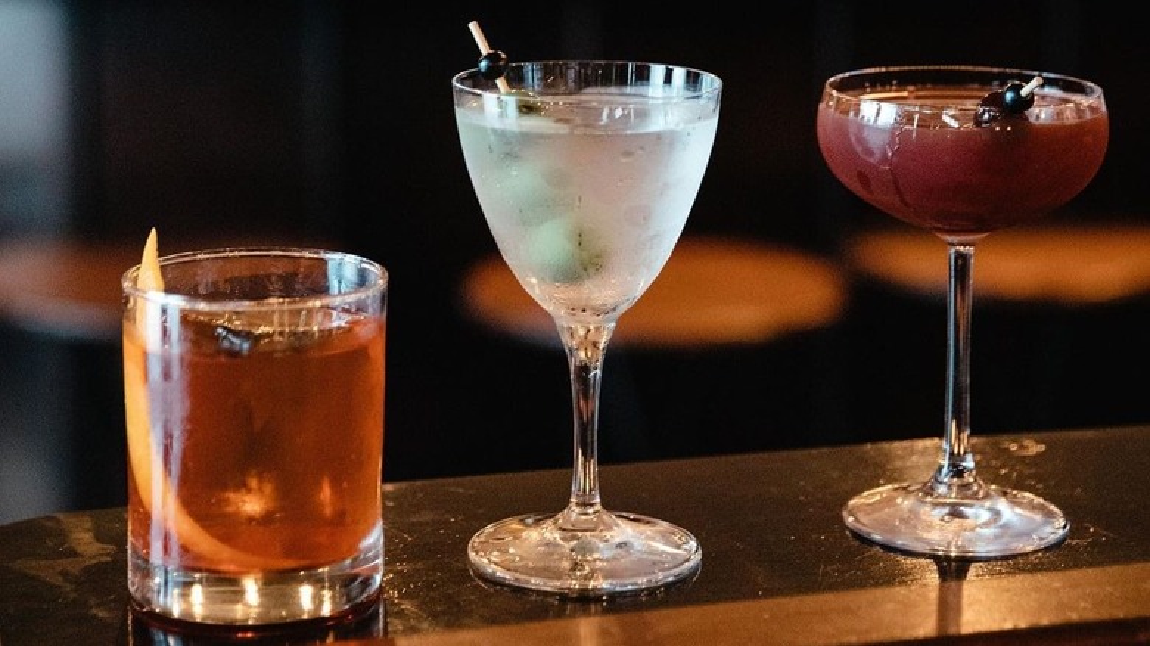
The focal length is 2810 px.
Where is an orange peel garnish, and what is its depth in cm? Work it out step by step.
Position in the image: (148, 456)
Endpoints: (148, 238), (218, 568)
Apparent size = sqrt((218 - 148)^2 + (568 - 238)^2) = 337 px
Actual size: about 9.2 cm
Depth = focal length * actual size / apparent size = 2810 * 9.2 / 337 = 76.7 cm
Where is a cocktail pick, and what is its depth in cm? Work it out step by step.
Position in the image: (490, 59)
Endpoints: (472, 21), (506, 93)
Apparent size = sqrt((506 - 472)^2 + (93 - 21)^2) = 80 px
Actual size: about 2.4 cm
Depth = focal length * actual size / apparent size = 2810 * 2.4 / 80 = 84.3 cm
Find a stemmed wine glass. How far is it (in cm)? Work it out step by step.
Position in the image: (584, 264)
Endpoints: (584, 596), (589, 61)
Apparent size = sqrt((589 - 584)^2 + (596 - 61)^2) = 535 px
Actual size: about 15.6 cm
Depth = focal length * actual size / apparent size = 2810 * 15.6 / 535 = 81.9 cm
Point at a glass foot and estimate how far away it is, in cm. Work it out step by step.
Position in the image: (583, 553)
Endpoints: (468, 550), (701, 553)
Apparent size = sqrt((701 - 468)^2 + (553 - 550)^2) = 233 px
Actual size: about 6.9 cm
Depth = focal length * actual size / apparent size = 2810 * 6.9 / 233 = 83.2 cm
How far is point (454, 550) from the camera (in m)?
0.841
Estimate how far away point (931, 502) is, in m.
0.888
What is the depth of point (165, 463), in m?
0.765
